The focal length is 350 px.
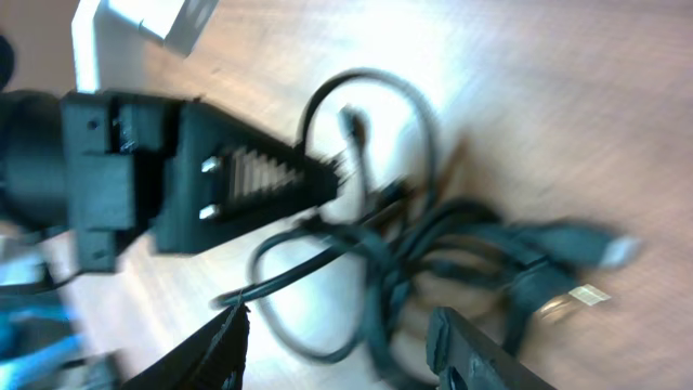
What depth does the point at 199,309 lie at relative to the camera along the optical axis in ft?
1.185

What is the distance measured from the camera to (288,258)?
0.296 meters

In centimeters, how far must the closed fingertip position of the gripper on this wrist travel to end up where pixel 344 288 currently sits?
16.7

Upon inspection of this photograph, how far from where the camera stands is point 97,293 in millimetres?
520

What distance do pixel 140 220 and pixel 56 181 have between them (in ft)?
0.110

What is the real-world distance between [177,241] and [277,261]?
0.527ft

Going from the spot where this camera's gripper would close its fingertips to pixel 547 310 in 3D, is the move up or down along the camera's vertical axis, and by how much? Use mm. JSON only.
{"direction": "down", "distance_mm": 26}

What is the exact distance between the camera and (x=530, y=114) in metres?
0.199

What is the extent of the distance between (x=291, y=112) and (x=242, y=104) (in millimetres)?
77

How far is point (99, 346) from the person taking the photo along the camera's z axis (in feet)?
1.622

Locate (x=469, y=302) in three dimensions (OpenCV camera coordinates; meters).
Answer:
(0.074, 0.064, 0.205)

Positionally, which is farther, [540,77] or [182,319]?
[182,319]

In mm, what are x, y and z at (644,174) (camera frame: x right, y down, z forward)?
(144, -9, 165)

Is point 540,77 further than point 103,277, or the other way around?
point 103,277

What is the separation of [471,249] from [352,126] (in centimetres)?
12.8

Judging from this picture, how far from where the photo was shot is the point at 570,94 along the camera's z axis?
18.8 cm

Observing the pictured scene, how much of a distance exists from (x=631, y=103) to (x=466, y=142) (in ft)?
0.269

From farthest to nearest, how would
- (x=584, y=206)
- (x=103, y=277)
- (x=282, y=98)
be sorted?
(x=103, y=277) → (x=282, y=98) → (x=584, y=206)

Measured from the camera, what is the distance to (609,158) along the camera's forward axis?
174mm

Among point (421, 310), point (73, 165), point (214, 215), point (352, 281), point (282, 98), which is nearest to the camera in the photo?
point (73, 165)

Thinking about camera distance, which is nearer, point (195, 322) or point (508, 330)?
point (508, 330)

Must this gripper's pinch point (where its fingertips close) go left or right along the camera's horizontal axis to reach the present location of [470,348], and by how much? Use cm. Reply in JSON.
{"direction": "right", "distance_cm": 2.6}

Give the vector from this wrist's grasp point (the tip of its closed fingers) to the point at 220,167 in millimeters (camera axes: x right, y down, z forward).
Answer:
(-53, -46, 57)

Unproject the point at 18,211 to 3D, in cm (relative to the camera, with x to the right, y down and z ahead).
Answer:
(-12.8, 0.7, 13.8)

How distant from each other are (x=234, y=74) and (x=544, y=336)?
359 mm

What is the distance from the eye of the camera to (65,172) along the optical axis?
13.3cm

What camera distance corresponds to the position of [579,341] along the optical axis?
0.172 m
